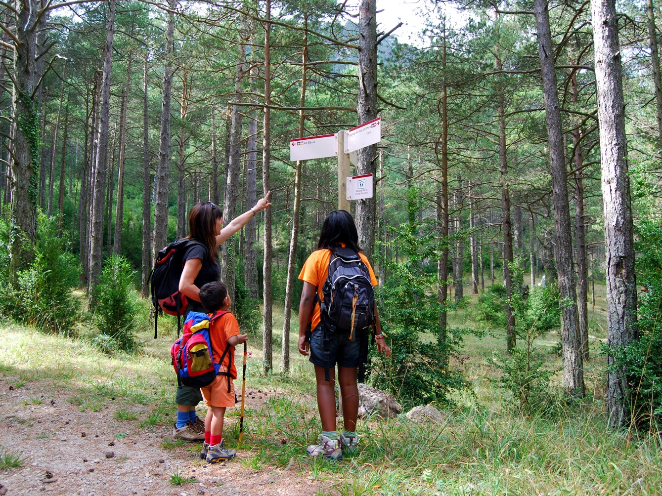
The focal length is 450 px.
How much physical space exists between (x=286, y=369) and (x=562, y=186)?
6.29 meters

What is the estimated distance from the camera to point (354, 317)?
10.7 feet

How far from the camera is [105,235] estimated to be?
1211 inches

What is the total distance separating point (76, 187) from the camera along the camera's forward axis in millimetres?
30602

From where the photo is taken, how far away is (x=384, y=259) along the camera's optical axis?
19.0ft

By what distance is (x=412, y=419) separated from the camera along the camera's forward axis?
4.15m

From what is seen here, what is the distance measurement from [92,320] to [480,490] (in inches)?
317

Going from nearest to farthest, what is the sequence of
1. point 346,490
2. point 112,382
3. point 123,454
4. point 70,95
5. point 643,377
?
point 346,490 → point 123,454 → point 643,377 → point 112,382 → point 70,95

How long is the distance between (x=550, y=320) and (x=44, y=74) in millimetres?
8696

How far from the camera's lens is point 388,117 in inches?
789

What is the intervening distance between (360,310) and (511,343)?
10.1 meters

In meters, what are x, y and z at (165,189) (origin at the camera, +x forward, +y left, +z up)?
(11.99, 4.40, 1.56)

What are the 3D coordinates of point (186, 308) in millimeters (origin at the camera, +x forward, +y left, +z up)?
(3589, 1153, -483)

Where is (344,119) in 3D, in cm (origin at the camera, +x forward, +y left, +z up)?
(1261, -40, 362)

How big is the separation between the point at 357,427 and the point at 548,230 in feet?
74.4

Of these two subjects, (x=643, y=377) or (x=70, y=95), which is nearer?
(x=643, y=377)

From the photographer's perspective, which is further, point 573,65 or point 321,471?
point 573,65

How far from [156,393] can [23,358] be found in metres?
2.09

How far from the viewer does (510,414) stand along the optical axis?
4547 mm

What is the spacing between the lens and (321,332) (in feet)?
11.1

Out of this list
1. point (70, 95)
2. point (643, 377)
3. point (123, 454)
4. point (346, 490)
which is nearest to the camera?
point (346, 490)

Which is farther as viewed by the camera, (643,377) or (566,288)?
(566,288)

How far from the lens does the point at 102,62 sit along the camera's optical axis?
56.3 ft
